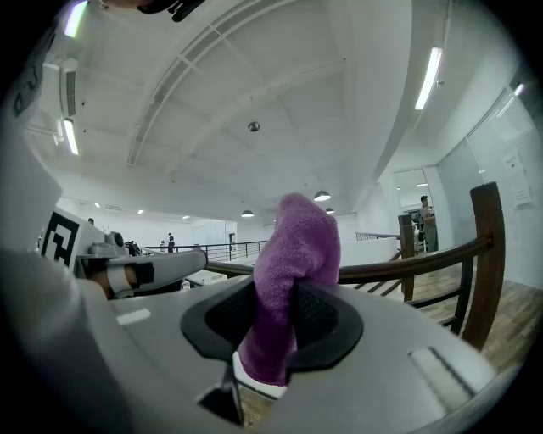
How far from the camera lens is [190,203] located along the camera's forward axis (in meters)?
4.479

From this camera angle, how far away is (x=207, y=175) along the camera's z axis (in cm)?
434.0

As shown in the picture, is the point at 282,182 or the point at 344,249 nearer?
the point at 344,249

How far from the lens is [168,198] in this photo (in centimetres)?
371.9

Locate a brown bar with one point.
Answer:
(424,264)

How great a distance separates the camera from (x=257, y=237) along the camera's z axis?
8.320 m

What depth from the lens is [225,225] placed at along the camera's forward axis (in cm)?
737.6

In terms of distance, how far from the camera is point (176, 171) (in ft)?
11.999

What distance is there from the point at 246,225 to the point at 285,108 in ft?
20.901

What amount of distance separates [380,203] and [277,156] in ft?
10.472

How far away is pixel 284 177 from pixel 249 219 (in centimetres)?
392.4

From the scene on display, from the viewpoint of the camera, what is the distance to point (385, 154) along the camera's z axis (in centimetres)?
140.4

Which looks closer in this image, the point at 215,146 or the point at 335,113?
the point at 335,113

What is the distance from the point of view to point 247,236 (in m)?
7.537

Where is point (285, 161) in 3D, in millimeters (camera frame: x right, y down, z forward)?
(384, -1719, 4034)

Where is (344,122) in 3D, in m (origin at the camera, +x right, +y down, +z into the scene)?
(1.721, -2.211, 2.480)

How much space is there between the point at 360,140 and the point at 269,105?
6.606ft

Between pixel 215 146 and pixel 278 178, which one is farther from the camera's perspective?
pixel 278 178
